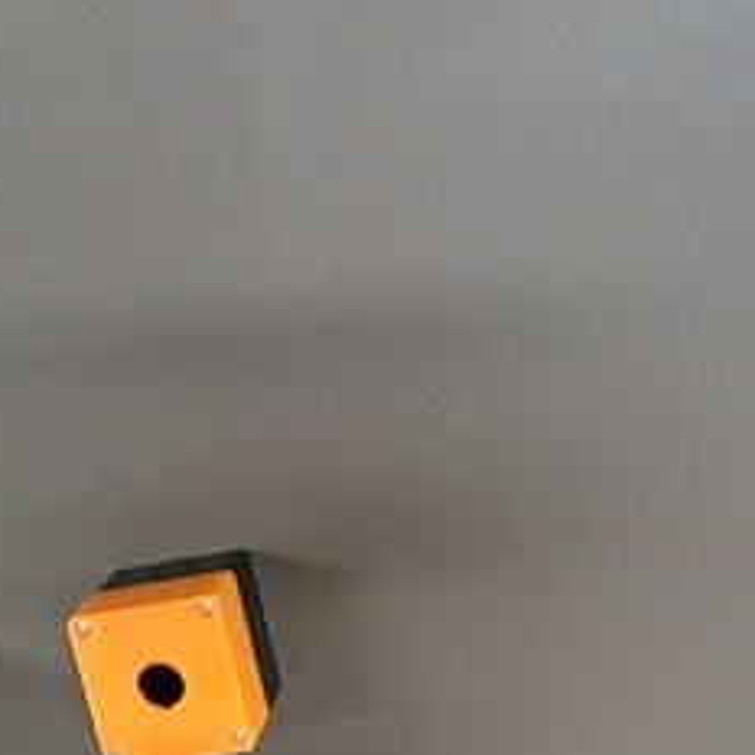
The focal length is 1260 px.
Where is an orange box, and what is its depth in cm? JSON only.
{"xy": [167, 645], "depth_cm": 57.1}
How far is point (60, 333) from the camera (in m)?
0.607
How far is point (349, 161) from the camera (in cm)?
58.4
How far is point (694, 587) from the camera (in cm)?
62.2
